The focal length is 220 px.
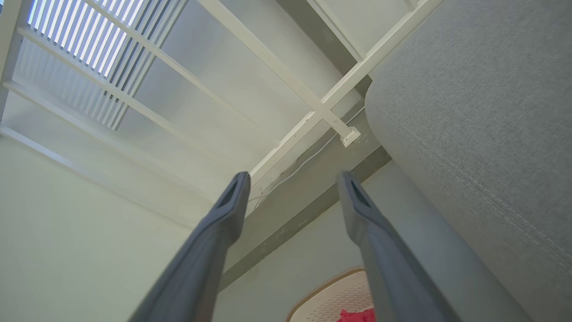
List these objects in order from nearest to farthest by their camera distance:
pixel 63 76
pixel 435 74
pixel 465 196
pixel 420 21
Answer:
pixel 465 196
pixel 435 74
pixel 420 21
pixel 63 76

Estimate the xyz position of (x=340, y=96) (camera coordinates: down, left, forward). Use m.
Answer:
(-0.211, -0.181, 0.723)

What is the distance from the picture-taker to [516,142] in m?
0.18

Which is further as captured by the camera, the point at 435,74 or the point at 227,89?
the point at 227,89

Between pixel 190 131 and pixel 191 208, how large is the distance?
0.36 m

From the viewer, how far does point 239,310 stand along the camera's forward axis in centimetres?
85.6

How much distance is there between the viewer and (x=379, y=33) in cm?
83.4

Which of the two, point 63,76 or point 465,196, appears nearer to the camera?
point 465,196

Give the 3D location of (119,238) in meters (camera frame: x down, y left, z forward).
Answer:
(0.317, 0.677, 0.875)

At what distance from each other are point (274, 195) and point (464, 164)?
2.799ft

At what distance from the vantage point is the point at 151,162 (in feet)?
3.02

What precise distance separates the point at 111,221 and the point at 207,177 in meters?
0.43

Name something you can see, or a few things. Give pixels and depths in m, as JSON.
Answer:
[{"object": "basket", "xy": [331, 296], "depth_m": 0.472}, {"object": "seat", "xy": [484, 103], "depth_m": 0.212}]

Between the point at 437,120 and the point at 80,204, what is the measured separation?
114.2 cm

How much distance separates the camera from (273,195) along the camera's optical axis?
40.45 inches

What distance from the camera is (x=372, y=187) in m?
0.70

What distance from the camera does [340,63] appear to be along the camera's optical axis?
84.8 centimetres

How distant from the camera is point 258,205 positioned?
1083 mm
